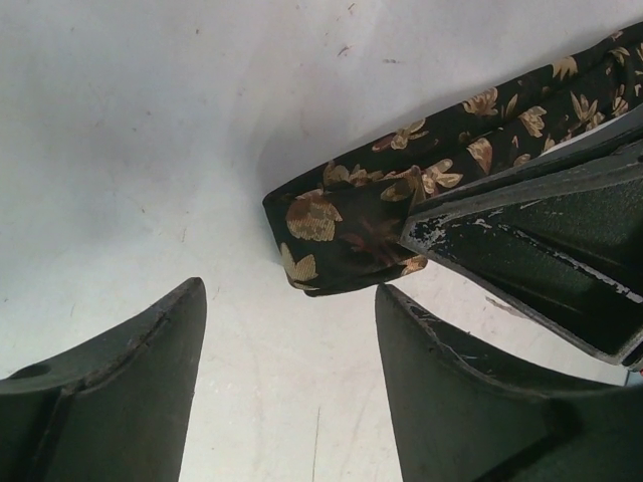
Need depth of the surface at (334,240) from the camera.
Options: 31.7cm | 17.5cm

17.5cm

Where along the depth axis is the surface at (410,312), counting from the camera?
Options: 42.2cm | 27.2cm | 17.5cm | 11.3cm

11.3cm

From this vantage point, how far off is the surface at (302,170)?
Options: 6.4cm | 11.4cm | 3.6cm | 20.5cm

20.5cm

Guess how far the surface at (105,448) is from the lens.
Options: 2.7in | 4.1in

2.7in

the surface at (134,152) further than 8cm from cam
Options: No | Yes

Yes

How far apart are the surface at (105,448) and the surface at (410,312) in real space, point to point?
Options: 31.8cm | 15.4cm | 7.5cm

7.5cm

